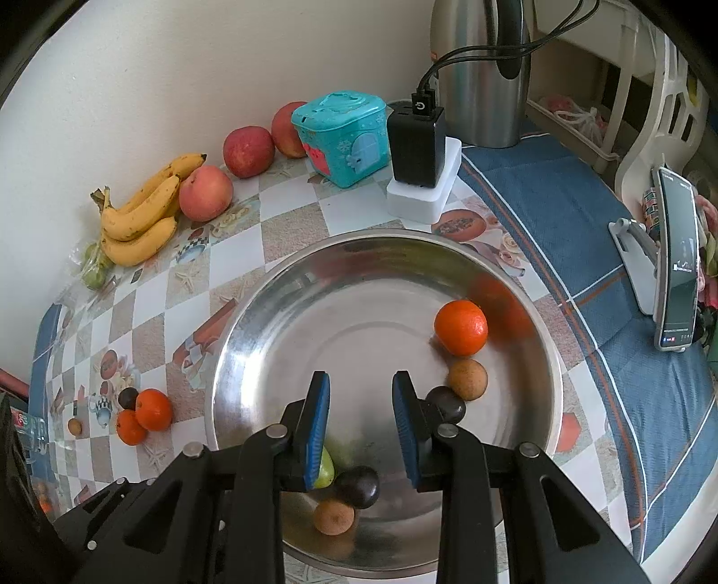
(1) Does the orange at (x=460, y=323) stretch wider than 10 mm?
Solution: Yep
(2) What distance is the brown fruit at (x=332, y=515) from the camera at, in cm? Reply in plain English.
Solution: The depth of the brown fruit at (x=332, y=515) is 13.1 cm.
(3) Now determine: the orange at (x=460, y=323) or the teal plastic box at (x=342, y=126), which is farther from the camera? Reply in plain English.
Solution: For the orange at (x=460, y=323) versus the teal plastic box at (x=342, y=126), the deeper object is the teal plastic box.
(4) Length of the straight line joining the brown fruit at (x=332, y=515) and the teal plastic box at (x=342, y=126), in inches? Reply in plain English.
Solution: The estimated distance from the teal plastic box at (x=342, y=126) to the brown fruit at (x=332, y=515) is 11.7 in.
